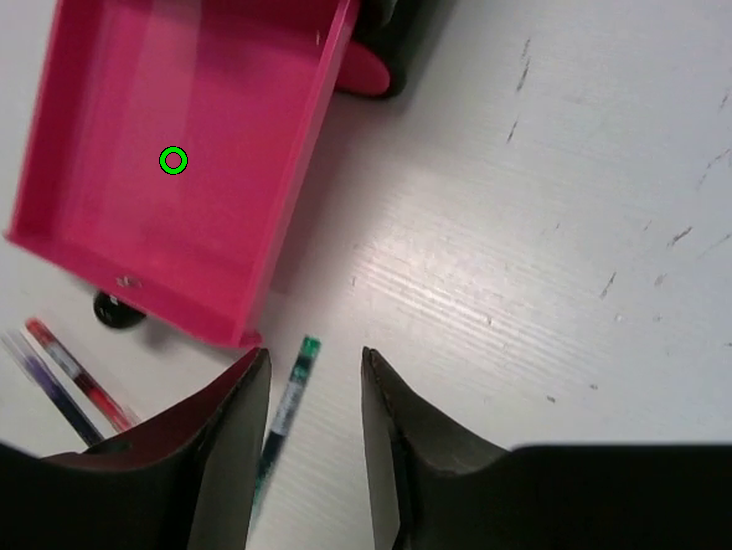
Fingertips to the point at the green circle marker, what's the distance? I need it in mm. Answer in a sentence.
The straight-line distance between the gripper tips and the point at the green circle marker is 192 mm.
